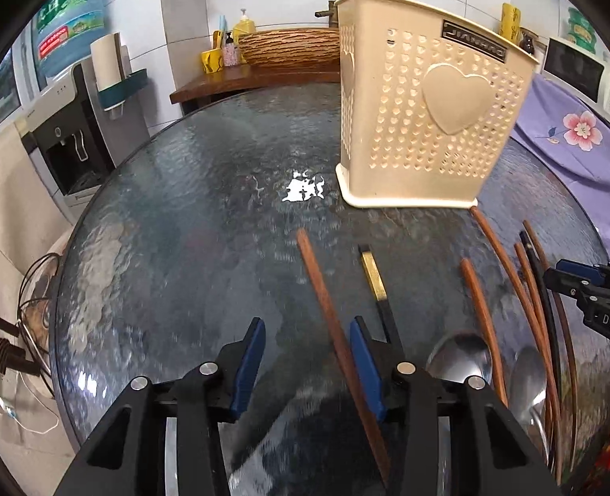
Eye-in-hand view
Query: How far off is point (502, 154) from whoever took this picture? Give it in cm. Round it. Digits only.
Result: 28
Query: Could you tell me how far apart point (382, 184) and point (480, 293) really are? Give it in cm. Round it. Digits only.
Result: 11
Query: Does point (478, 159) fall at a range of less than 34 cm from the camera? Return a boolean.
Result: true
